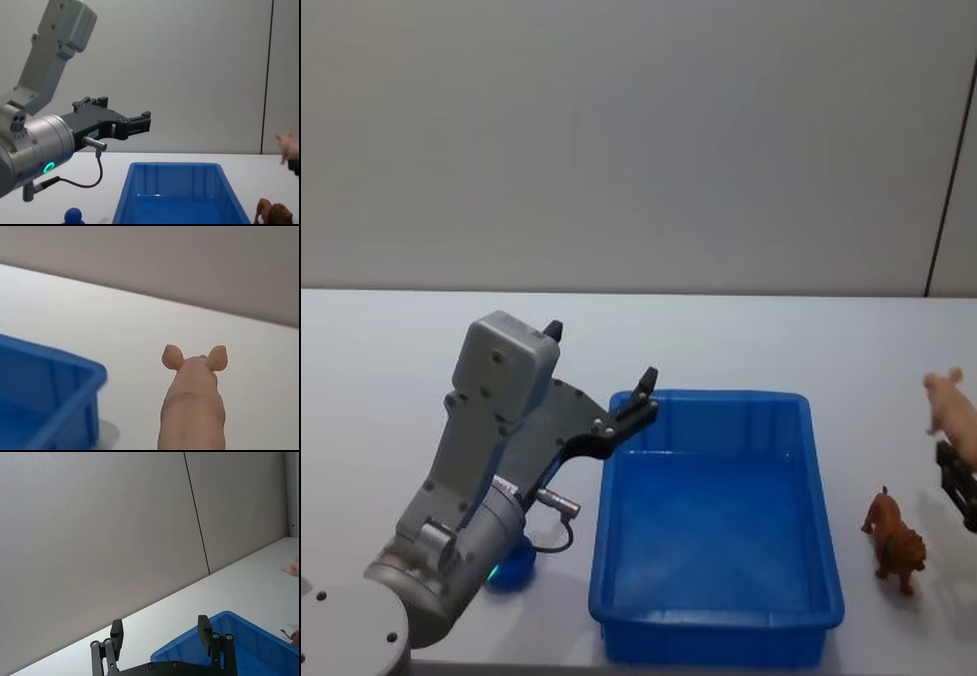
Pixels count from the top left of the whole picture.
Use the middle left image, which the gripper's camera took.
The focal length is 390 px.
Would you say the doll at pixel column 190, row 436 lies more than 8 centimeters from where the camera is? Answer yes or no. Yes
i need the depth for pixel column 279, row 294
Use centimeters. About 50.9 centimeters
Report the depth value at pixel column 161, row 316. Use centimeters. About 53.2 centimeters
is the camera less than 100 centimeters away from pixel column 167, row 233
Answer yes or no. Yes
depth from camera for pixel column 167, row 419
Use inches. About 6.6 inches
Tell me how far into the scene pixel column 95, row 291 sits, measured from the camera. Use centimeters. About 59.0 centimeters
